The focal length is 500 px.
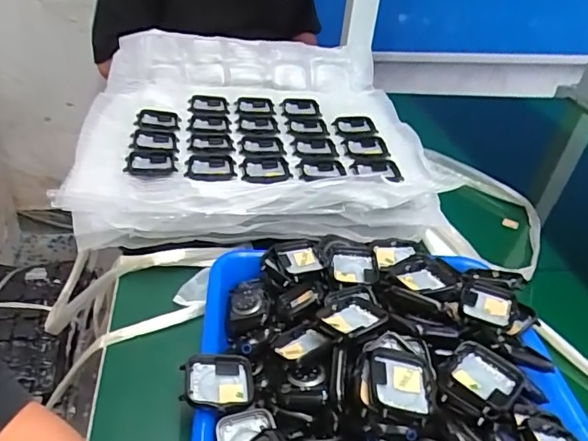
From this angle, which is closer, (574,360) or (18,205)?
(574,360)

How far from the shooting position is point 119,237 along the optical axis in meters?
0.45

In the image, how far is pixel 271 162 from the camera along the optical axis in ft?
1.63

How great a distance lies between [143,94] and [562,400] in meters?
0.53

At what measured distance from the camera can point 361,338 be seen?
336mm

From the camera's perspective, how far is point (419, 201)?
463mm

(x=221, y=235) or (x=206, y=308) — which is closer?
(x=206, y=308)

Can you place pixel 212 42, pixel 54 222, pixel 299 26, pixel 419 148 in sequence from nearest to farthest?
1. pixel 419 148
2. pixel 212 42
3. pixel 299 26
4. pixel 54 222

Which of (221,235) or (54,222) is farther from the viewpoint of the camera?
(54,222)

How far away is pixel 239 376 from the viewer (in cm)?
33.1

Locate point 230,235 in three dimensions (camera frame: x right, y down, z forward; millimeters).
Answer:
(-59, 14, 464)

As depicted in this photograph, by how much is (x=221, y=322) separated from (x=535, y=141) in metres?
0.80

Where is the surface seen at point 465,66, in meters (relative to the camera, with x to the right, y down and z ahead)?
(0.473, -0.428, 1.430)

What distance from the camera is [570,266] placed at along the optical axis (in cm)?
206.1

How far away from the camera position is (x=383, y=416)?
287 millimetres

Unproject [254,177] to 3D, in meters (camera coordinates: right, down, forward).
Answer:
(-0.037, -0.040, 0.471)

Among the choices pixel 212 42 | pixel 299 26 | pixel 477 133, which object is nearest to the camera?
pixel 212 42

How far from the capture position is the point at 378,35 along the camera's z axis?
123.5 centimetres

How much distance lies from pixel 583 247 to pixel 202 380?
6.583ft

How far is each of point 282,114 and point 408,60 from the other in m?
0.89

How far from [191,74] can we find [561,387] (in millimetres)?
564

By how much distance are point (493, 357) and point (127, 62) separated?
594 mm

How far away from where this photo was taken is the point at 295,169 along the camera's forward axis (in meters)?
0.49
